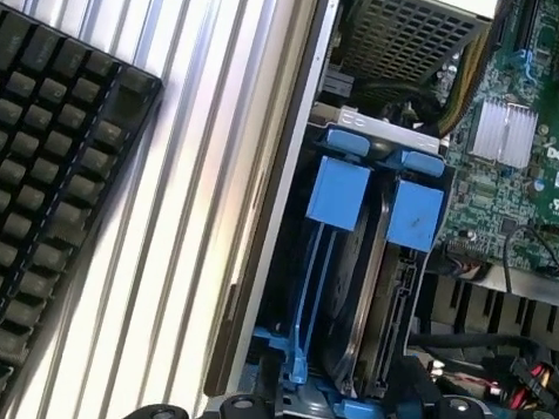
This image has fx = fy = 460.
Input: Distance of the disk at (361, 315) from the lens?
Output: Approximately 19.4 cm
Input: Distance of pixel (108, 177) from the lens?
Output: Approximately 31.2 cm
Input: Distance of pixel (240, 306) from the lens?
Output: Approximately 17.0 cm
